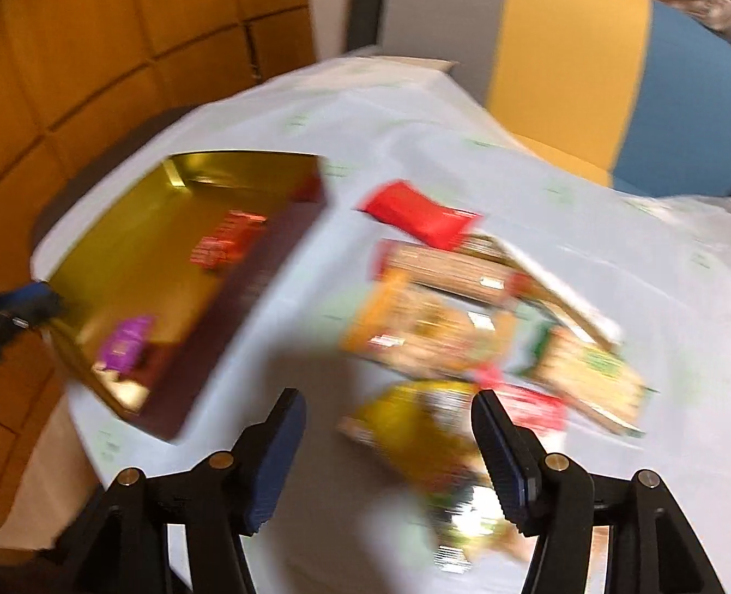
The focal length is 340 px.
Query: am i right that the surface at (303,193) is further from camera than the surface at (524,133)
Answer yes or no.
Result: No.
Query: whats closer to the camera the surface at (469,344) or the surface at (318,45)
Result: The surface at (469,344).
Query: Which is closer to where the photo was taken from, the surface at (340,241) or the surface at (132,172)?
Result: The surface at (340,241).
Query: Report the depth value at the surface at (195,361). [cm]
Result: Approximately 20.1 centimeters.
